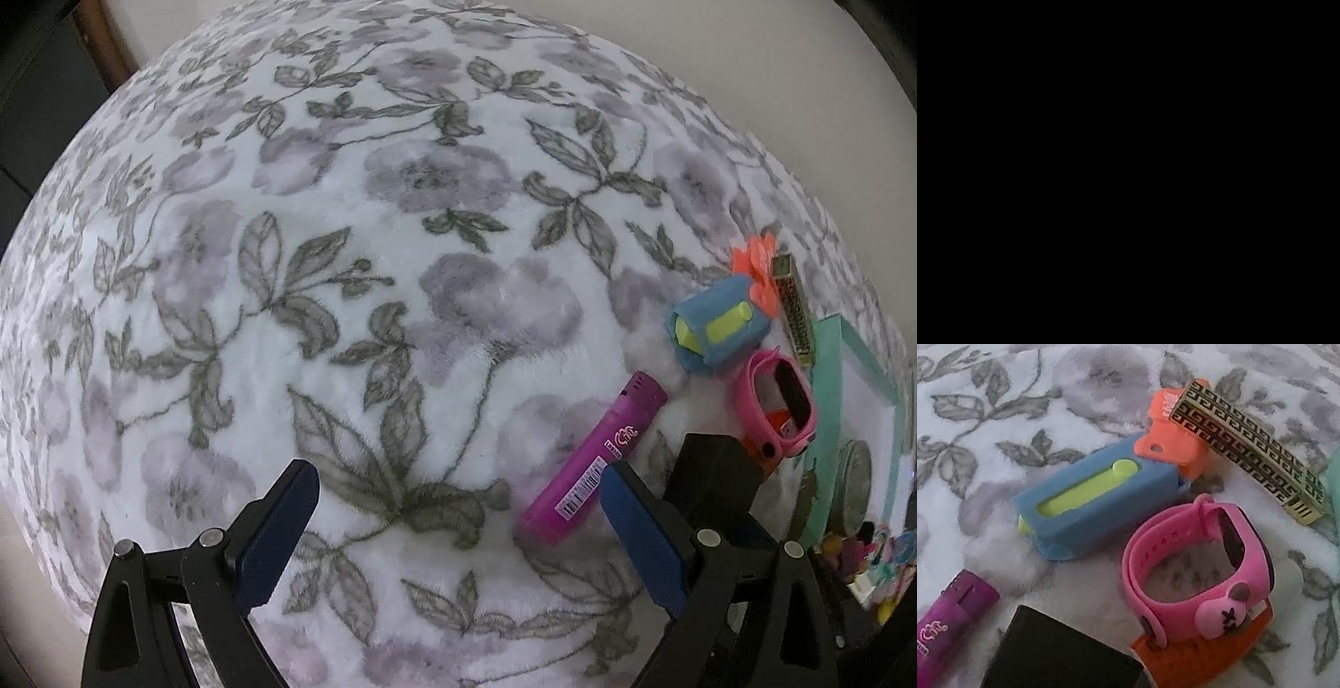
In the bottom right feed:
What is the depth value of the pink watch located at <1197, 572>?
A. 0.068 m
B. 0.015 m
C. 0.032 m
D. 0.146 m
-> D
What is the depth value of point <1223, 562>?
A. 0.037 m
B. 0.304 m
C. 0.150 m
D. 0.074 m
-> C
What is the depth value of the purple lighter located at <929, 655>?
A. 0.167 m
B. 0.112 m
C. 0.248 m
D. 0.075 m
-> B
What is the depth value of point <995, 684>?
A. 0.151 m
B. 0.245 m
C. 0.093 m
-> C
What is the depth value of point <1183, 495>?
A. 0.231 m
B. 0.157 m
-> B
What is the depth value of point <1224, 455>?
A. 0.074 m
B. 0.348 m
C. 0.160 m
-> C
